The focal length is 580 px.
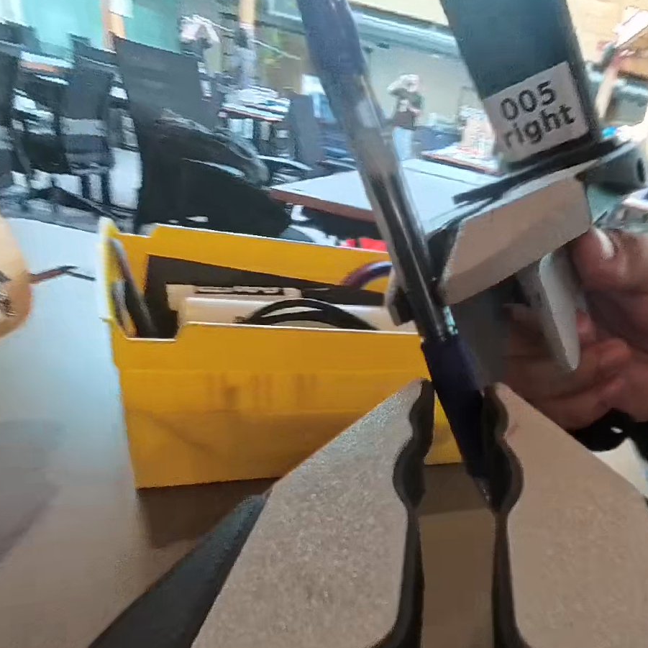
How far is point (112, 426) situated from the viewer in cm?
40.8

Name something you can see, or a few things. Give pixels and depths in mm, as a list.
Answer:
- blue pen (353, 108): 140 mm
- yellow bin (249, 400): 330 mm

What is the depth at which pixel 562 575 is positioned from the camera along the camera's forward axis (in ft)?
0.229

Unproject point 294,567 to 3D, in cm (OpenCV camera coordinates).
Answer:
(-0.4, 3.4, 8.0)

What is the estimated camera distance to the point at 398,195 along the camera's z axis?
140 mm

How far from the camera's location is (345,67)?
140 millimetres

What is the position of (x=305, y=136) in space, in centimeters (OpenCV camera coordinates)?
(-4.2, -95.6, 346.0)

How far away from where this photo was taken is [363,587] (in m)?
0.074

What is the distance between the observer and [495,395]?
0.118 m

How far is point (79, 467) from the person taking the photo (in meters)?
0.359

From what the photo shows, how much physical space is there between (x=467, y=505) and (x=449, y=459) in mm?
47

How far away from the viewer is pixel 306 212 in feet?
6.857
